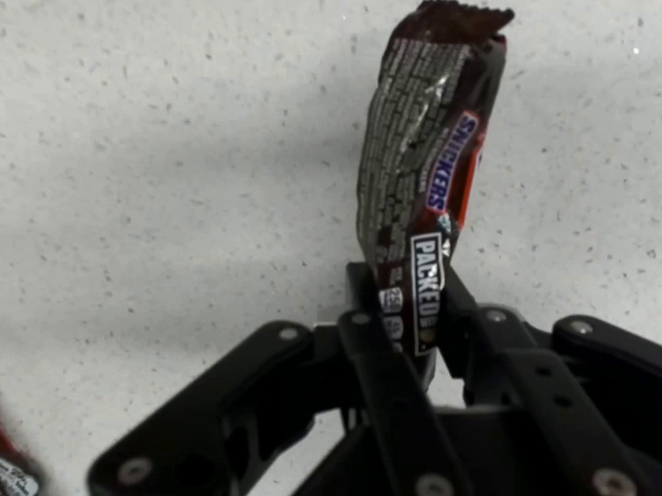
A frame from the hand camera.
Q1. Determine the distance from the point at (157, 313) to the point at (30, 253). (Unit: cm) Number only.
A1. 6.1

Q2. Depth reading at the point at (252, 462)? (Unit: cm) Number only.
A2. 10.5

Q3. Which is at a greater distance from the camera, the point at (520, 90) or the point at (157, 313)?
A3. point at (157, 313)

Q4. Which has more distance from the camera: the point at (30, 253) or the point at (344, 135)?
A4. point at (30, 253)

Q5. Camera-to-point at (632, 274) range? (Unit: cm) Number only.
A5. 19.3

